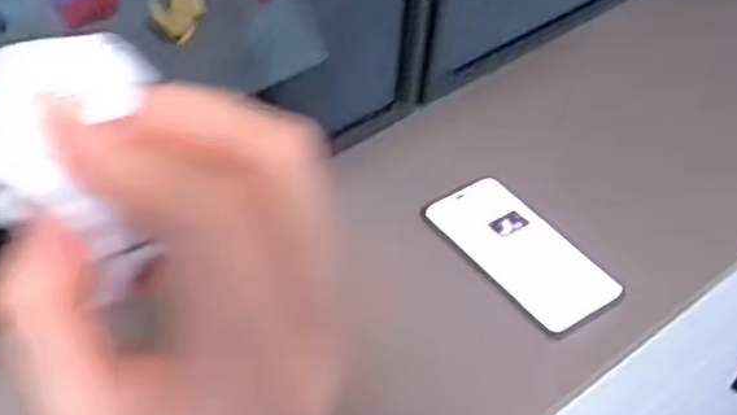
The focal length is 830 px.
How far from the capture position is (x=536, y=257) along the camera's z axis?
71.9 cm

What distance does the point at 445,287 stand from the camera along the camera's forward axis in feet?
2.482

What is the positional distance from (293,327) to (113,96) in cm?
5.9

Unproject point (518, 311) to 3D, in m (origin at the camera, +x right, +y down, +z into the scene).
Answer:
(0.120, 0.085, 0.680)

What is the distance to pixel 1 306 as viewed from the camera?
16.6 cm

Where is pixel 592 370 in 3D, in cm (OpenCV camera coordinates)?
(17.7, 13.1, 67.5)

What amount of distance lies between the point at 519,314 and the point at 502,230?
92 millimetres

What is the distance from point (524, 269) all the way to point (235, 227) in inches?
22.83

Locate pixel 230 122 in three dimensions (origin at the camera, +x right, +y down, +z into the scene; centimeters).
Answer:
(-2.8, -1.7, 17.0)

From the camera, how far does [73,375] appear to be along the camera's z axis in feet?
0.552

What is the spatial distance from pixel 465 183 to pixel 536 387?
0.201 meters

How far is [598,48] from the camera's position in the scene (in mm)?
1275

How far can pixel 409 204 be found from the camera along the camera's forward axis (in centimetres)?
77.8

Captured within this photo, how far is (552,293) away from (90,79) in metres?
0.573

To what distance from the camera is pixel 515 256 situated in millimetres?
723

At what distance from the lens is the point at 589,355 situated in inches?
26.47

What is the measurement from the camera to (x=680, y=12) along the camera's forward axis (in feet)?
3.854

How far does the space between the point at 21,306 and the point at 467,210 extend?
61.0cm
